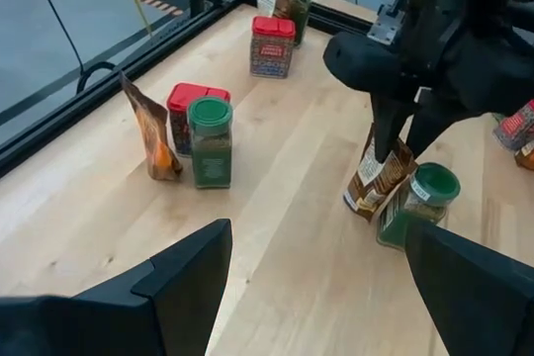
[request] If you cropped inward from the left edge of this photo, which would be cut off first, the brown sachet @ column 377, row 178 or the green-lidded jar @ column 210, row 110?
(A) the green-lidded jar
(B) the brown sachet
[reply] A
[request] After a quarter turn clockwise of the image, which of the green-lidded jar or the brown sachet @ column 377, row 178 lies closer to the right edge?
(A) the green-lidded jar
(B) the brown sachet
[reply] A
[request] Should a planner that only sees the right half of the picture be able to grasp the brown sachet @ column 377, row 178?
(A) yes
(B) no
[reply] A
[request] Compared with the brown sachet @ column 377, row 178, does the green-lidded jar have more room between it and the photo's bottom edge?
(A) no
(B) yes
[reply] B
